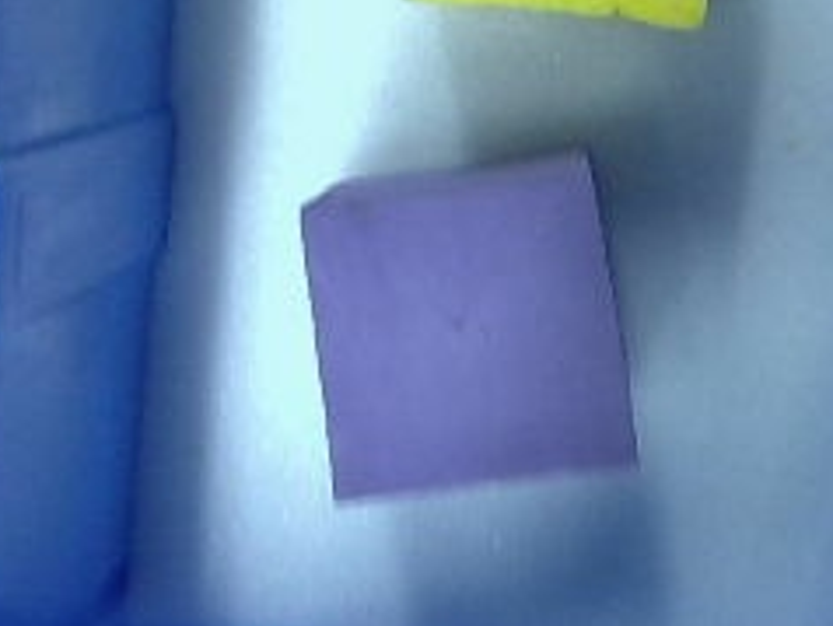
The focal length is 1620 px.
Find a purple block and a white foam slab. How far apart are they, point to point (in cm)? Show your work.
Purple block: at (467, 302), depth ≈ 31.5 cm
White foam slab: at (754, 134), depth ≈ 36.7 cm
Difference across the image ≈ 7.2 cm
Depth difference = 36.7 - 31.5 = 5.2 cm
Total distance = √(difference across the image² + depth difference²) = √(7.2² + 5.2²) = 8.9 cm
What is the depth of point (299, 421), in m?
0.376
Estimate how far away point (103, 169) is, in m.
0.326
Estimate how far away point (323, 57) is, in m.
0.365
